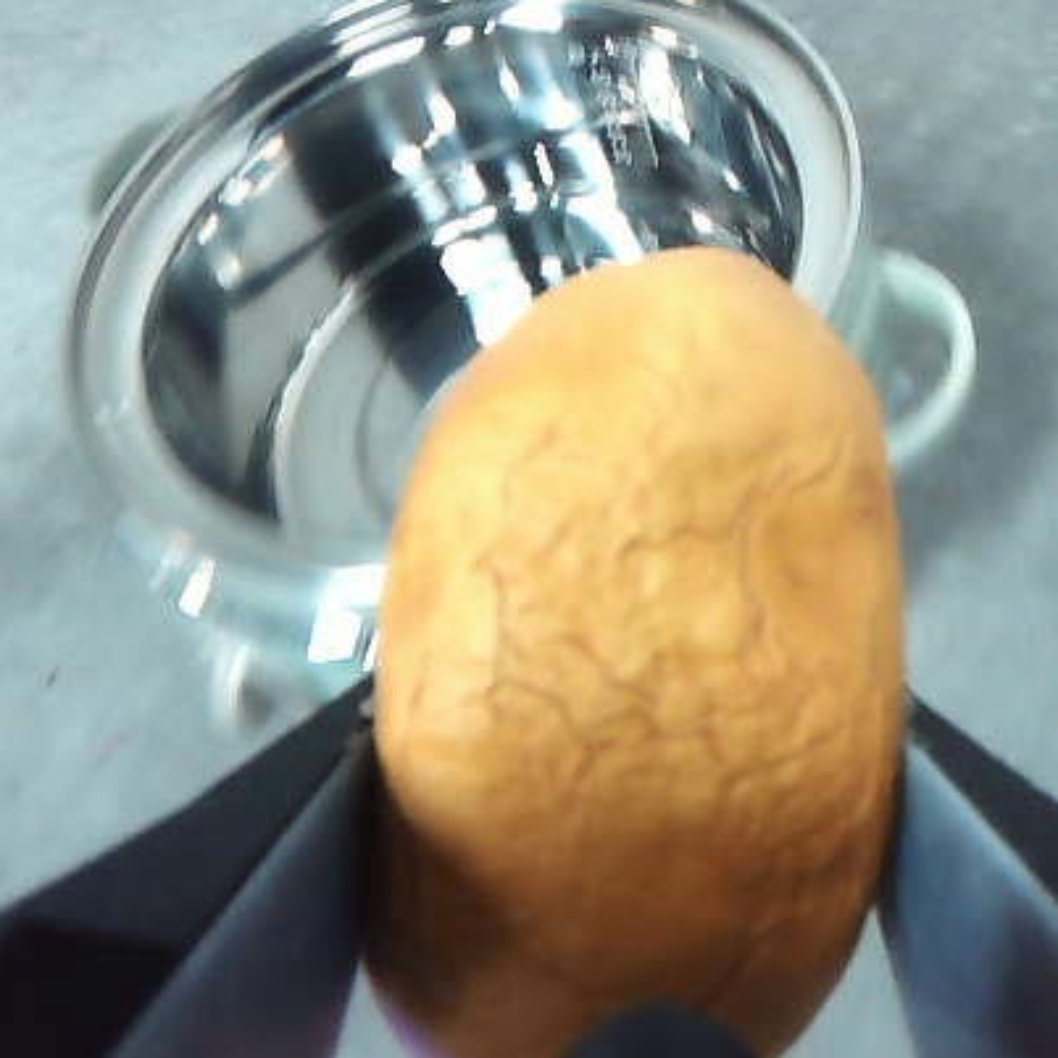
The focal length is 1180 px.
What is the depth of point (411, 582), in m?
0.100
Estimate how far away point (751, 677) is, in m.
0.094
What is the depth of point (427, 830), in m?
0.097
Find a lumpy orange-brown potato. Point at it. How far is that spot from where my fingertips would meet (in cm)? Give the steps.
Where the fingertips would meet: at (643, 701), depth ≈ 13.4 cm
Lumpy orange-brown potato: at (643, 632), depth ≈ 9.3 cm
Forward = object depth - fingertip depth = 9.3 - 13.4 = -4.1 cm
Right of the fingertips ≈ 0.0 cm
Down from the fingertips ≈ -1.3 cm
Straight-line distance = √(forward² + right² + down²) = √((-4.1)² + 0.0² + (-1.3)²) = 4.3 cm
